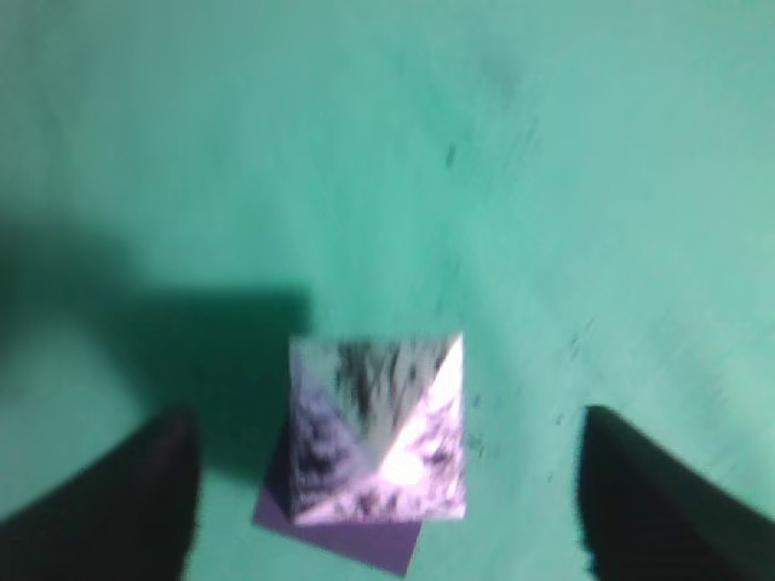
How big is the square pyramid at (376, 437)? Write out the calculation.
Physical size ≈ 5.6 cm
Endpoints: (375, 340), (378, 521)
Size in the image = sqrt((378 - 375)^2 + (521 - 340)^2) = 181 px
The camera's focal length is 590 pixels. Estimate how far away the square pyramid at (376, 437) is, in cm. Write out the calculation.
Depth = focal length * physical size / size in the image = 590 * 5.6 / 181 = 18.3 cm
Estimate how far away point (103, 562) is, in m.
0.081
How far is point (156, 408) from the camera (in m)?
0.262
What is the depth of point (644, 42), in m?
0.277
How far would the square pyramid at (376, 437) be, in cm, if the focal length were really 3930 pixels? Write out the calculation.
Depth = focal length * physical size / size in the image = 3930 * 5.6 / 181 = 121.6 cm
